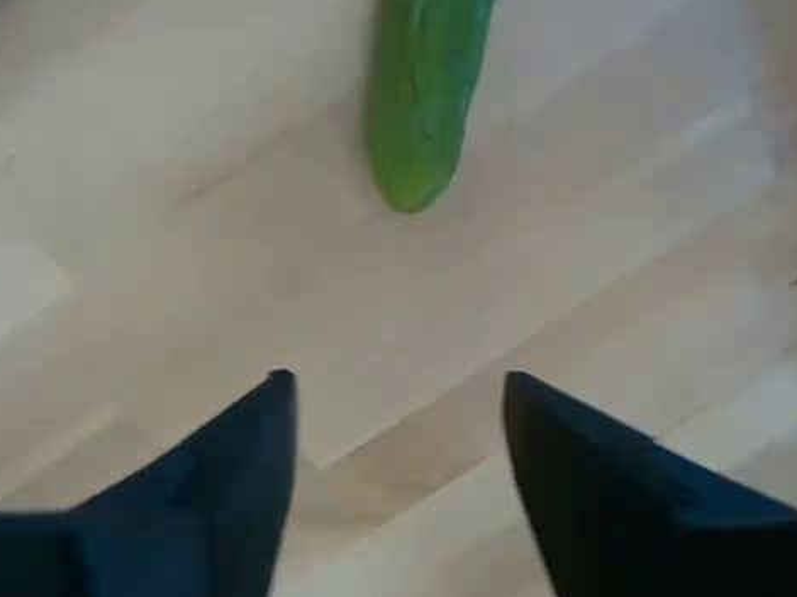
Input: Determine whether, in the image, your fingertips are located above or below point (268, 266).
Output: In the image, the fingertips are below point (268, 266).
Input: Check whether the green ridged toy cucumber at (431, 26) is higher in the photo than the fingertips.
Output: Yes.
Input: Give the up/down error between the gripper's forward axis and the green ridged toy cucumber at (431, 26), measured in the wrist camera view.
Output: In the wrist view, the vertical jog that puts the tool tip in line with the green ridged toy cucumber at (431, 26) is 79 mm up.
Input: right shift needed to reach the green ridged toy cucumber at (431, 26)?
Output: yes
